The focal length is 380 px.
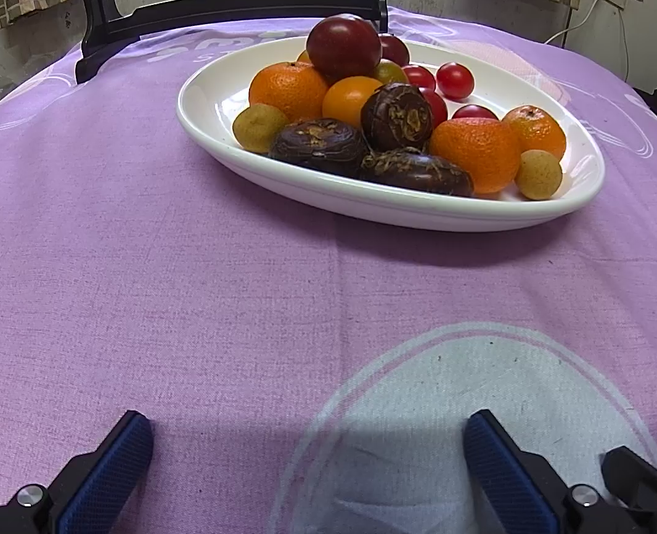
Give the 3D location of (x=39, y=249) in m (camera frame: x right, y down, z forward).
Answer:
(-0.145, -0.014, 0.150)

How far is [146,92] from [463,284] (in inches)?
11.19

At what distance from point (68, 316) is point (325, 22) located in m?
0.187

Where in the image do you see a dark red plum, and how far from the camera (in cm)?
(343, 45), 17.4 cm

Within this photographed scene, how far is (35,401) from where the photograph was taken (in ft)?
0.334

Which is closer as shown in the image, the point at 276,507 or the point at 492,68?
the point at 276,507

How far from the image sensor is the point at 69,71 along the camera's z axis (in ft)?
1.151

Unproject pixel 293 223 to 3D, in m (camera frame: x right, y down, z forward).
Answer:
(-0.015, -0.019, 0.164)

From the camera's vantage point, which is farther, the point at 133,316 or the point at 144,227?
the point at 144,227

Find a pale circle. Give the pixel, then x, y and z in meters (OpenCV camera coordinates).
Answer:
[437,491], at (0.034, 0.066, 0.095)

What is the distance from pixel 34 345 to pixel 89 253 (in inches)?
1.98

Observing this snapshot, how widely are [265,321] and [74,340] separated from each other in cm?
7.7

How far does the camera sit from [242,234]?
0.159 m

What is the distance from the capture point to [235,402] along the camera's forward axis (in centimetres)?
11.1

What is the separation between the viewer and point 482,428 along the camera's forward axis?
0.096m

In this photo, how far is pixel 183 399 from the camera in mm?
110

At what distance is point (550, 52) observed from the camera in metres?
0.436

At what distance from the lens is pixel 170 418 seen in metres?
0.105

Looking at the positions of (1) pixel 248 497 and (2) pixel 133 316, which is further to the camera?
(2) pixel 133 316

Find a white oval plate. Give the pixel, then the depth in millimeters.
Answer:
(585, 195), 136 millimeters
